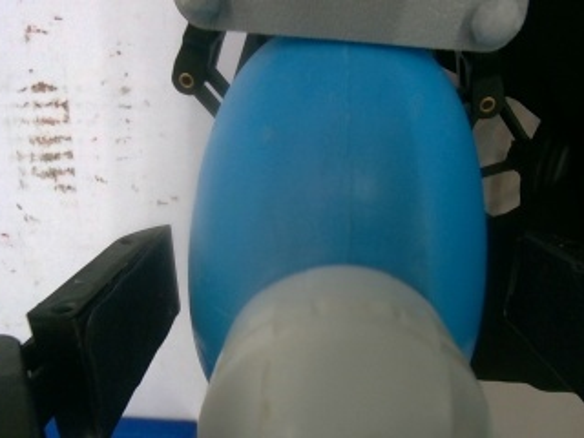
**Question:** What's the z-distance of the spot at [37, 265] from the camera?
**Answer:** ~295 millimeters

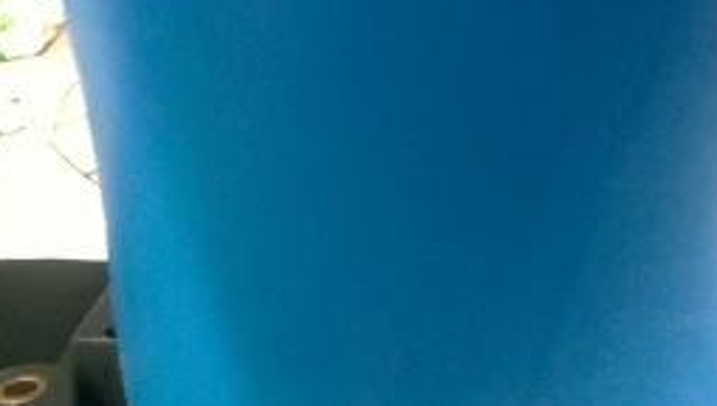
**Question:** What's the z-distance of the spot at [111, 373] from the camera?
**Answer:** ~78 millimeters

